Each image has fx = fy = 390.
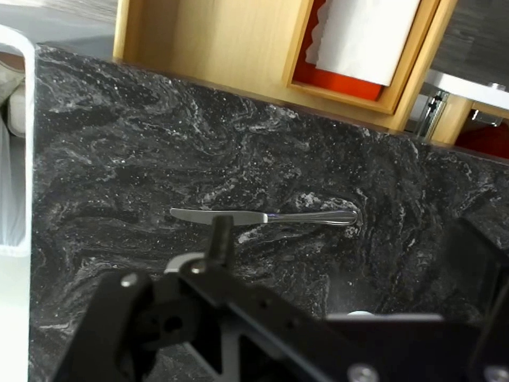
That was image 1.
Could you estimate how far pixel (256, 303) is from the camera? 9.2 centimetres
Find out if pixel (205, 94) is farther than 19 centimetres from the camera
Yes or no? yes
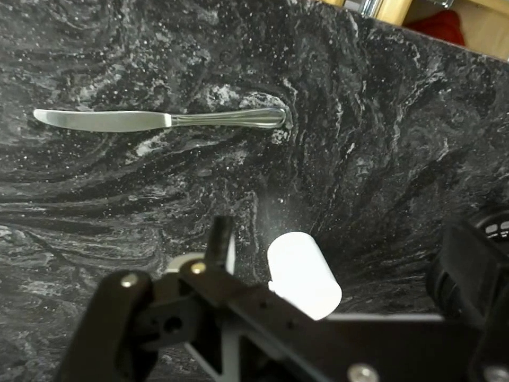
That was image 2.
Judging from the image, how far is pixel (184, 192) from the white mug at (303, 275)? 15.7 centimetres
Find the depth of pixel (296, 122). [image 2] 40.0 centimetres
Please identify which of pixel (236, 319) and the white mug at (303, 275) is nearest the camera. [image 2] pixel (236, 319)
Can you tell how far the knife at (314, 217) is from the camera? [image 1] 47.6 centimetres
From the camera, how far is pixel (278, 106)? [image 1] 42.5 centimetres
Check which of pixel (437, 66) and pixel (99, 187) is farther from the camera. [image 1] pixel (437, 66)
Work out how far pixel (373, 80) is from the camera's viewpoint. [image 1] 53.7 centimetres
